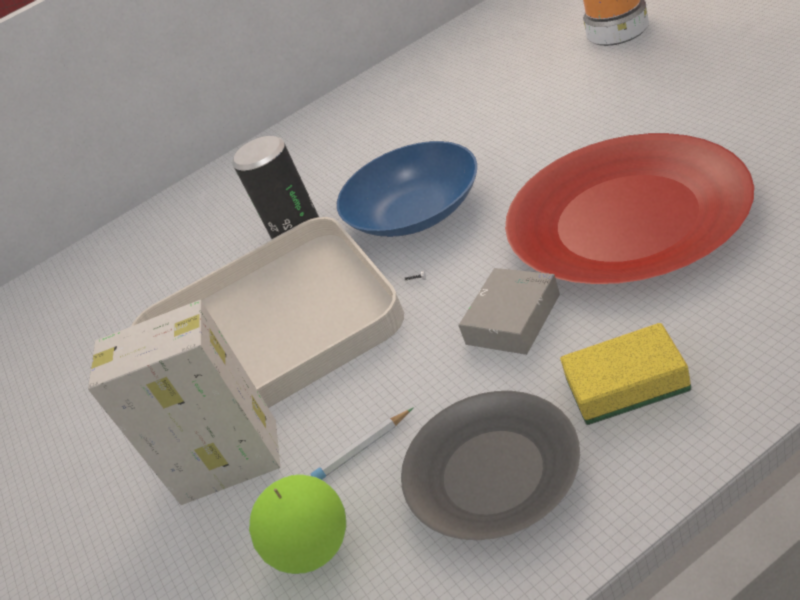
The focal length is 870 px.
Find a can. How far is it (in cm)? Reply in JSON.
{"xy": [273, 184], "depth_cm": 100.9}
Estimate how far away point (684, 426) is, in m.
0.688
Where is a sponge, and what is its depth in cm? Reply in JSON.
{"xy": [626, 373], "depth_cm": 70.8}
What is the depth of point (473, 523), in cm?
67.1
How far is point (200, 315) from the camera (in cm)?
72.7
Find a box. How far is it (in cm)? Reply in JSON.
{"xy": [510, 310], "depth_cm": 81.2}
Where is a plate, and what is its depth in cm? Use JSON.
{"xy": [490, 465], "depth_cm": 71.6}
